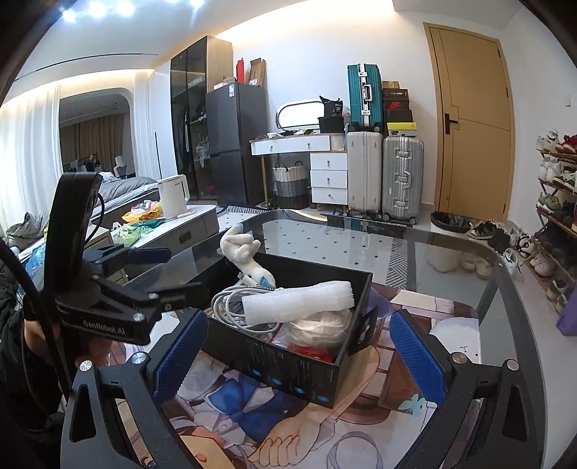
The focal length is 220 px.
- How much is the distance from the white kettle at column 173, row 188 to the foam roll at column 283, row 305?
[A] 1.896 m
[B] 3.201 m
[C] 1.123 m
- C
- Teleop here, how wide is the foam roll so I can set the jaws?
[A] 0.025 m
[B] 0.014 m
- A
- Tell me the distance between the camera and the white kettle.
[A] 1.003 m
[B] 1.582 m
- A
- Whats the length of the foam roll
[A] 0.064 m
[B] 0.090 m
- B
